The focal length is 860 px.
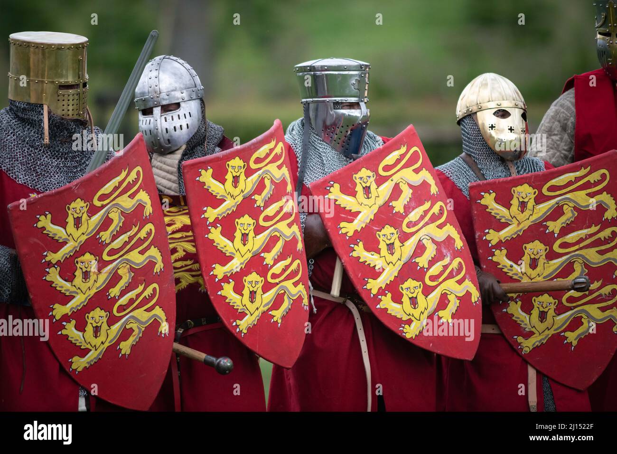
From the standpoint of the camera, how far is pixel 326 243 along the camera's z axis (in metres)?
3.85

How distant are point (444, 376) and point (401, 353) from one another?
1.26 ft

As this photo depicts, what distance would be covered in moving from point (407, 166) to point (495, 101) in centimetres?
73

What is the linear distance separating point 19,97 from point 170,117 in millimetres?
650

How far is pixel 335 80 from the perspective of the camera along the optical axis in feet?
13.4

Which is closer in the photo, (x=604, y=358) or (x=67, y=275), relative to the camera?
(x=67, y=275)

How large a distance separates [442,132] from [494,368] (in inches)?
276

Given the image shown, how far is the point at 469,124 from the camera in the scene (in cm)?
439

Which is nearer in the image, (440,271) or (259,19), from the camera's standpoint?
(440,271)

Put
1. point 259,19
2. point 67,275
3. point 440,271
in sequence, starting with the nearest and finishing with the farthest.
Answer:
1. point 67,275
2. point 440,271
3. point 259,19

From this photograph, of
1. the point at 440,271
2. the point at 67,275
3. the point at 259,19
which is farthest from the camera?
the point at 259,19

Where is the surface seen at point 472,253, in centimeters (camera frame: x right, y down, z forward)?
(80, 13, 420)

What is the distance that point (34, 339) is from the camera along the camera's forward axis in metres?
3.48

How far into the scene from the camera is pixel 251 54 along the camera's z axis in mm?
11938

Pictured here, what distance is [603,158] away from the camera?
4.04 meters

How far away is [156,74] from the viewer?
12.9ft

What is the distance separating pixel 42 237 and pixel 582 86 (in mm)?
3251

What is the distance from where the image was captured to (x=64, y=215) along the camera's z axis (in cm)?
316

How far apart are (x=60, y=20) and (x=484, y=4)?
585 centimetres

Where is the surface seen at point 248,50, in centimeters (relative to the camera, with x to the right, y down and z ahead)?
(-83, -246, 1199)

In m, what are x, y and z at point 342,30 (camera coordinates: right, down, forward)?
(0.47, -2.68, 11.75)

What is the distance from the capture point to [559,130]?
4.96 meters

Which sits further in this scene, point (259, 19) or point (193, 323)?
point (259, 19)
